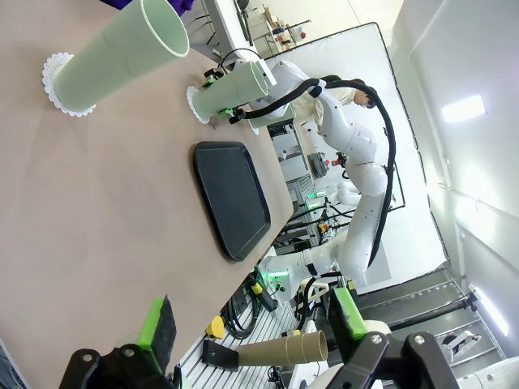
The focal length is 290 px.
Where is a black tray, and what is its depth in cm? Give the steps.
Position in the image: (224, 166)
Edges: (214, 142), (252, 249)
Size in the image = √((252 − 214)² + (249 − 142)²) = 114 px
Actual size ≈ 28.0 cm
Distance from the camera = focal length × actual size ÷ size in the image = 290 × 28.0 ÷ 114 = 71.2 cm
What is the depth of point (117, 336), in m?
0.27
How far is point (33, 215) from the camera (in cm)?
22.1
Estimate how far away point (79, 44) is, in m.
0.33
